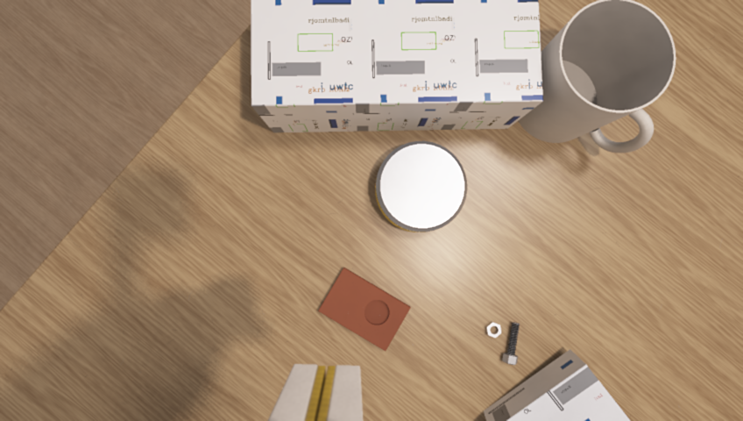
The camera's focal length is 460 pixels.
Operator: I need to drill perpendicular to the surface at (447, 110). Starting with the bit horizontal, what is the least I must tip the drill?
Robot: approximately 0°
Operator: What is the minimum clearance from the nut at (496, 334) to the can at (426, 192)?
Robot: approximately 4.1 inches
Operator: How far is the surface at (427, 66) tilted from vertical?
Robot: approximately 90°
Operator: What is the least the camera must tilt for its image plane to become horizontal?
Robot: approximately 4°
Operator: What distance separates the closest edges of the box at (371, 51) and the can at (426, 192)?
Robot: approximately 0.7 inches
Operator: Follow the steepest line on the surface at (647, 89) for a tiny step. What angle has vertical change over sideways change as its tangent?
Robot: approximately 90°
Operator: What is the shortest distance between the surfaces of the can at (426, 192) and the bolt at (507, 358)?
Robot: approximately 4.5 inches
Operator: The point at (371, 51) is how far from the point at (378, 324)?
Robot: approximately 9.7 inches
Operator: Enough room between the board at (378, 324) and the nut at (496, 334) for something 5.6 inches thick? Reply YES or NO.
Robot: NO
